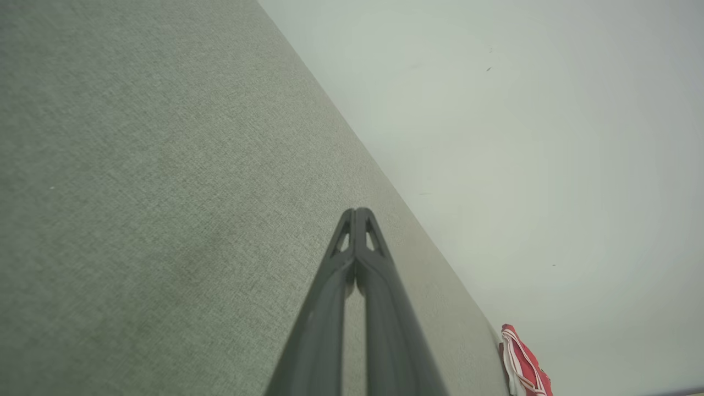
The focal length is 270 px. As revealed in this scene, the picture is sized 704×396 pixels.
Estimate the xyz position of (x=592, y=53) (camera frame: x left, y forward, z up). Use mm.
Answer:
(-451, 477, 294)

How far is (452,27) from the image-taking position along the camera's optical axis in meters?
0.489

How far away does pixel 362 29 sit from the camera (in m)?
0.510

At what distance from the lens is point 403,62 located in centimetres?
53.1

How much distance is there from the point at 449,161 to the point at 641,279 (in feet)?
2.092

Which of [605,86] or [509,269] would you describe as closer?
[605,86]

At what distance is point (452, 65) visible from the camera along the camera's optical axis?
52.2 cm

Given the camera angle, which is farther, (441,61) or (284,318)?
(441,61)

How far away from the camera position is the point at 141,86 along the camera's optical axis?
0.559ft

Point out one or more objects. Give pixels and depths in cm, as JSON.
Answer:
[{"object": "garment", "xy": [526, 363], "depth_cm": 55.0}]

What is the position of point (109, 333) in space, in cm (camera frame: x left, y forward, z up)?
(10.7, 11.2, -5.5)

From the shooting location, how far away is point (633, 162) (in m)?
0.569

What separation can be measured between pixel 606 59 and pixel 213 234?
71.5cm

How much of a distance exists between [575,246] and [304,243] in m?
0.802

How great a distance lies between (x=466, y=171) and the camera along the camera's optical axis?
2.074 feet

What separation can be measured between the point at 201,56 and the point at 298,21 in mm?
369

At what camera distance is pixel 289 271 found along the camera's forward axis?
0.198 metres

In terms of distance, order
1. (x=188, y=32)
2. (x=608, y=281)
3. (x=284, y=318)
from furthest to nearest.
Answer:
1. (x=608, y=281)
2. (x=188, y=32)
3. (x=284, y=318)
